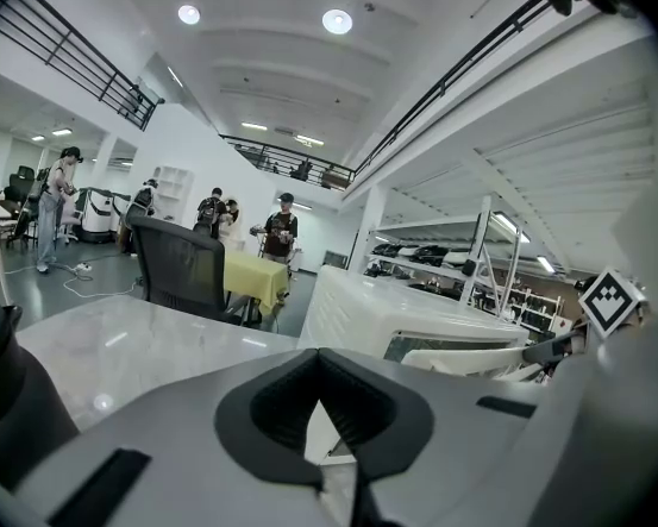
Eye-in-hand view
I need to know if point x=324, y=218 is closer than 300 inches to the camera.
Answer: Yes
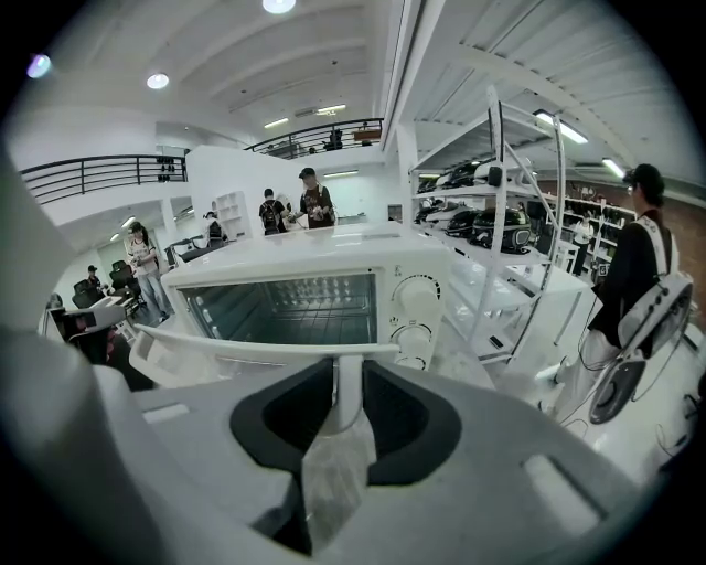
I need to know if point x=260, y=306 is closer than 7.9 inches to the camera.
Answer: No
